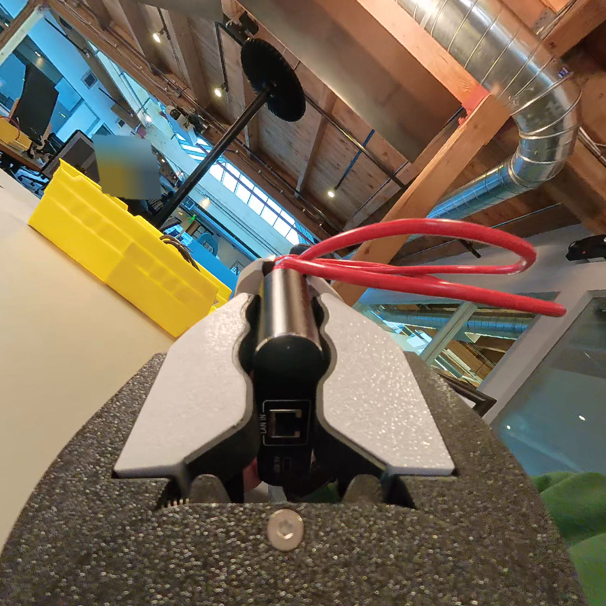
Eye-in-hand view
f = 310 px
The spot at (223, 469) is at a depth of 67 mm.
The camera is separated from the spot at (44, 303) by 266 mm.
Comparing the spot at (328, 105) with the spot at (441, 360), the object at greater depth is the spot at (441, 360).
Between the spot at (207, 36) and the spot at (16, 325), the more distant from the lens is the spot at (207, 36).
From the lens, the spot at (282, 377) is about 91 mm away.
